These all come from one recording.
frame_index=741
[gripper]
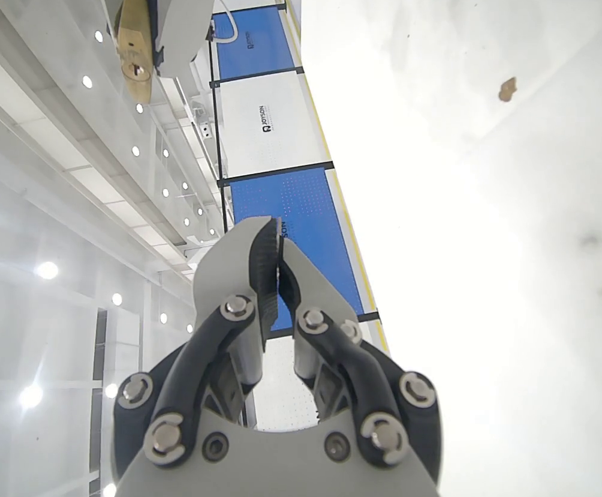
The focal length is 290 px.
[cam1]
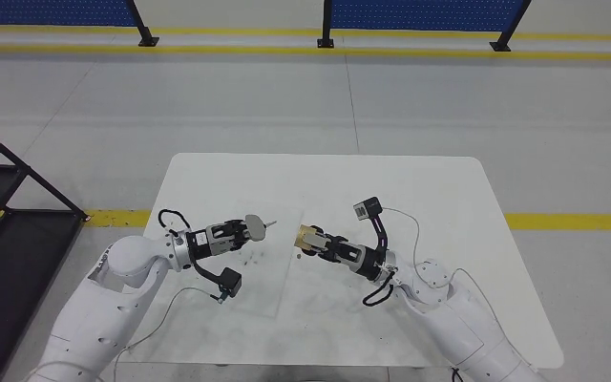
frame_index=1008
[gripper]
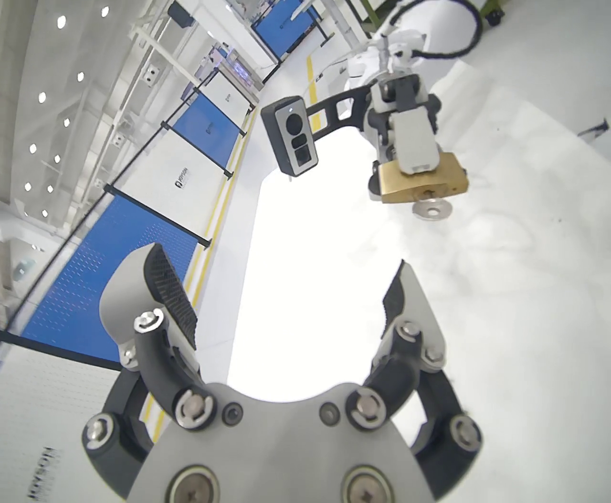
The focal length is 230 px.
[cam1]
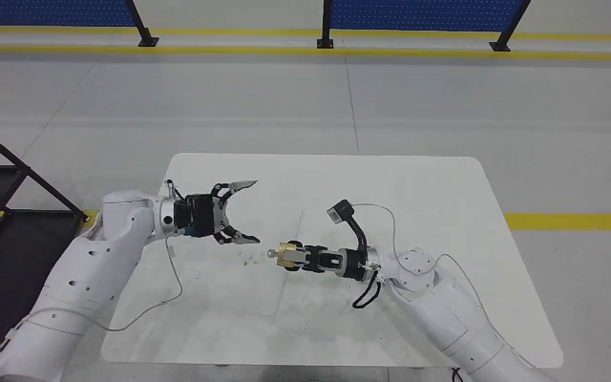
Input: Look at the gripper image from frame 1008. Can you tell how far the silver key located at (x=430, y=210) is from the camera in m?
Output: 0.13m
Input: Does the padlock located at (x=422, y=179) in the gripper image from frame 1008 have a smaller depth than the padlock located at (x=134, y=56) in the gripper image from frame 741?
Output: nope
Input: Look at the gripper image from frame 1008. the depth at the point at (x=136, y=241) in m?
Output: 2.11m
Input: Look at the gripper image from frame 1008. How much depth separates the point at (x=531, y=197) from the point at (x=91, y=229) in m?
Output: 1.63m
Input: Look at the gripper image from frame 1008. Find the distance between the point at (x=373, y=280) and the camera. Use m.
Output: 0.32m
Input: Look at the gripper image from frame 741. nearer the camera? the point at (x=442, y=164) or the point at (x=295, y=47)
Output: the point at (x=442, y=164)
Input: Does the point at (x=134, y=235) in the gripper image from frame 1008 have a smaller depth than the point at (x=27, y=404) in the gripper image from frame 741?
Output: yep
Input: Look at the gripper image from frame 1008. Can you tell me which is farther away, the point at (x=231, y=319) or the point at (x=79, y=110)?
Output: the point at (x=79, y=110)
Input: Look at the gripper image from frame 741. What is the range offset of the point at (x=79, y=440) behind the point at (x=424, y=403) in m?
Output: 3.43m
